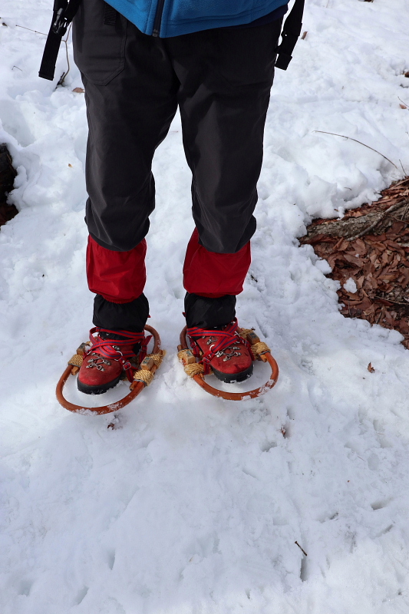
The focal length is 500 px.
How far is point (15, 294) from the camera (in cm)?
153.8
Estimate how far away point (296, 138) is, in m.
1.97
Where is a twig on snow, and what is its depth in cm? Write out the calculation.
Pixel: (356, 141)
Edge pixels: (313, 130), (397, 166)
Size in pixels = √((397 − 313)² + (166 − 130)²) = 91 px
Physical size ≈ 35.0 cm
Depth = focal length × physical size / size in pixels = 500 × 35.0 / 91 = 192.3 cm
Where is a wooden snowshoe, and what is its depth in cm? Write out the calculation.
Pixel: (134, 386)
Edge pixels: (57, 399), (164, 354)
Size in pixels = √((164 − 57)² + (399 − 354)²) = 116 px
Physical size ≈ 29.4 cm
Depth = focal length × physical size / size in pixels = 500 × 29.4 / 116 = 126.7 cm
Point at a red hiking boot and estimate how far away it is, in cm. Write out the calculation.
Pixel: (110, 359)
Edge pixels: (78, 389), (143, 332)
Size in pixels = √((143 − 78)² + (389 − 332)²) = 86 px
Physical size ≈ 21.8 cm
Depth = focal length × physical size / size in pixels = 500 × 21.8 / 86 = 126.7 cm
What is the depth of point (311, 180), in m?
1.83
